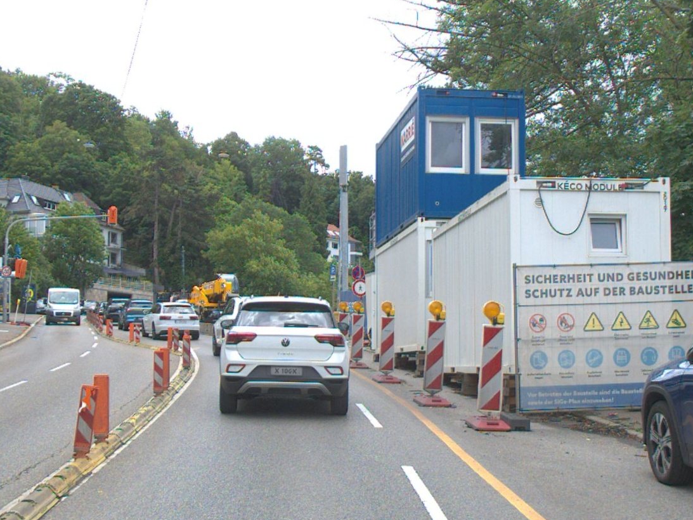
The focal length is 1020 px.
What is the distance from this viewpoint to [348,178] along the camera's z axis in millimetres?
51884

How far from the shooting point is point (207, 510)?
7390 millimetres

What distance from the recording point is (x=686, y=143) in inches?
770

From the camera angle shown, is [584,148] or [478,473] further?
[584,148]

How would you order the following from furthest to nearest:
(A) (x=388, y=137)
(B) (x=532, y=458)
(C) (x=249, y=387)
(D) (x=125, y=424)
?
1. (A) (x=388, y=137)
2. (C) (x=249, y=387)
3. (D) (x=125, y=424)
4. (B) (x=532, y=458)

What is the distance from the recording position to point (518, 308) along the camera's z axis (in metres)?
15.0

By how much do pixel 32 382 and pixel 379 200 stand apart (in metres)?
12.1

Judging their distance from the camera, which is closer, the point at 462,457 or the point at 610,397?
the point at 462,457

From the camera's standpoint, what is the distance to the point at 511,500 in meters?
8.13

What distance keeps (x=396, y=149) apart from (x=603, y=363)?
13485mm

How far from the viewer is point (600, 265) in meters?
15.2

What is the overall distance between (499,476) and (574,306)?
4362 millimetres

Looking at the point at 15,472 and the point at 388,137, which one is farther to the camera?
the point at 388,137

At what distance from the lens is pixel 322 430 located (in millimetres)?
12169

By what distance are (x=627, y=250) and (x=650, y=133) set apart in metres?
5.09

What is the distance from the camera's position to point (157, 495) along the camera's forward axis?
800 centimetres

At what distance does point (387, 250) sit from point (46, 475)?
61.3 feet

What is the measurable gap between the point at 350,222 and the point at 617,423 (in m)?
39.2

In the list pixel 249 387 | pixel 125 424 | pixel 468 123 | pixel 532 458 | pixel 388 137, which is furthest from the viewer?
pixel 388 137

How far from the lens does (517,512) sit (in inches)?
303

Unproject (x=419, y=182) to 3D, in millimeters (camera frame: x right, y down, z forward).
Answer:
(1613, -1632, 22800)

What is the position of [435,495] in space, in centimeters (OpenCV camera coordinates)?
(72, 182, 826)

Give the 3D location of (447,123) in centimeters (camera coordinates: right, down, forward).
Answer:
(226, -290, 2306)
